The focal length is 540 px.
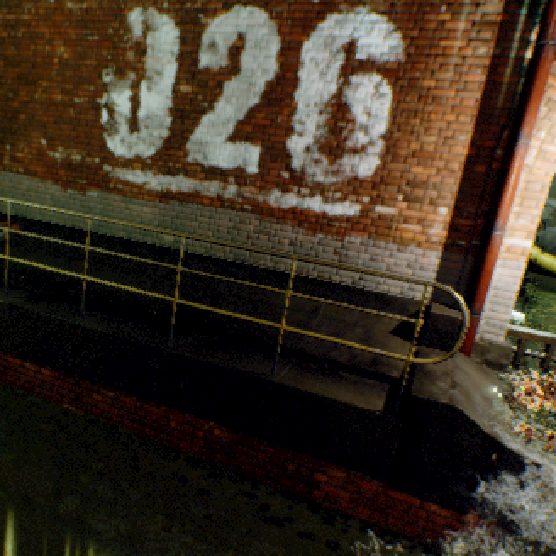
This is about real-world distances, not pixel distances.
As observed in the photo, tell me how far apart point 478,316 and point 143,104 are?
5509 mm

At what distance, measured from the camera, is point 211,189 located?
8.04 meters

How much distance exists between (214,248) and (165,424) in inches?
115

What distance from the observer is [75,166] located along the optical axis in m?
8.62

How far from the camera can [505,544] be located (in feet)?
17.7

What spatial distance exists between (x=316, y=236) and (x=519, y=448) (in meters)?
3.61

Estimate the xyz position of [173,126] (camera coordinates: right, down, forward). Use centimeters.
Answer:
(-160, -227, 805)

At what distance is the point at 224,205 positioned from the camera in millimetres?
8024

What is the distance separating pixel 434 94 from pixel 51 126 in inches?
229

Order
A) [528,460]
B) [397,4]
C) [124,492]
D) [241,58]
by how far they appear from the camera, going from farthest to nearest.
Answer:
[241,58], [397,4], [124,492], [528,460]

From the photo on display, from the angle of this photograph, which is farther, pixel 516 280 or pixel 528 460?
pixel 516 280

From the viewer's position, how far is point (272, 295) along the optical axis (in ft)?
25.3

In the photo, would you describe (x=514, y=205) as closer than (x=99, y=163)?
Yes

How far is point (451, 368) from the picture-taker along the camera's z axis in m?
6.31

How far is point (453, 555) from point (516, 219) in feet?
12.7

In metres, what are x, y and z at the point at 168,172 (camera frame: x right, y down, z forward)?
(-1.71, -1.62, 8.18)

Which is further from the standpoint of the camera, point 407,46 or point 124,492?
point 407,46

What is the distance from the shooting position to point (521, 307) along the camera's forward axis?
1117 centimetres

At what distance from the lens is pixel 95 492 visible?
6.71 meters

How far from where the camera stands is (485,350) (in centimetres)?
717

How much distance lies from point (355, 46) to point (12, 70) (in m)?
5.63

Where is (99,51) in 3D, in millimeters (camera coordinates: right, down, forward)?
(-2812, -3523, 8201)

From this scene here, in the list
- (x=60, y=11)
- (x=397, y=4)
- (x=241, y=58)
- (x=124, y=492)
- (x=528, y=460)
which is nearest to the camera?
(x=528, y=460)
